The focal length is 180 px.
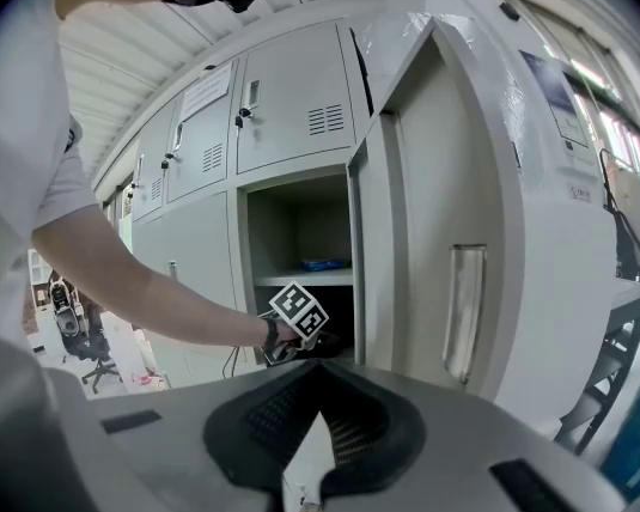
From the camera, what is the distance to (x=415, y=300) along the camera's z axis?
15.8 cm

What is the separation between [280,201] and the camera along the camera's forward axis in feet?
1.867

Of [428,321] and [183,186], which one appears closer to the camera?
[428,321]

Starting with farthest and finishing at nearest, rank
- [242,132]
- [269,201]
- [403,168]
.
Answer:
[269,201]
[242,132]
[403,168]

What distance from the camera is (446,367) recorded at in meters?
0.104

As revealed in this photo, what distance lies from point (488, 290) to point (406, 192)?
0.124 m

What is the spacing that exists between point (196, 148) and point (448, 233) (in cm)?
58.6

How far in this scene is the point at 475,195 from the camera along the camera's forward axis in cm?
8.4

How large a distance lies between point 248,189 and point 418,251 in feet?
1.190

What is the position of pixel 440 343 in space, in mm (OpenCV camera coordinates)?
(95, 68, 116)

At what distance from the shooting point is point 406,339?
6.76 inches

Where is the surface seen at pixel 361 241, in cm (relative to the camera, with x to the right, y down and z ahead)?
(7.2, -2.6, 30.5)

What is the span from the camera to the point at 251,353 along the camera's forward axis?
38.3cm

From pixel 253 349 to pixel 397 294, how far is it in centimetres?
36.6

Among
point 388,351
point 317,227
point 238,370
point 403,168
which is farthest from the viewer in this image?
point 317,227

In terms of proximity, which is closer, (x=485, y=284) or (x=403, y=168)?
(x=485, y=284)

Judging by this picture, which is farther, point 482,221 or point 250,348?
point 250,348

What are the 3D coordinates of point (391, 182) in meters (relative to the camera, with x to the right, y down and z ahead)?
(0.071, -0.074, 0.167)

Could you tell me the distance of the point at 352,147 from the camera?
0.298m

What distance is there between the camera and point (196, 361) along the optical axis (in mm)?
447

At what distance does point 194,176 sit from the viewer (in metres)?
0.405

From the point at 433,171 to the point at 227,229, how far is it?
1.283ft

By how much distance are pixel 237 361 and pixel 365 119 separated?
0.611 metres
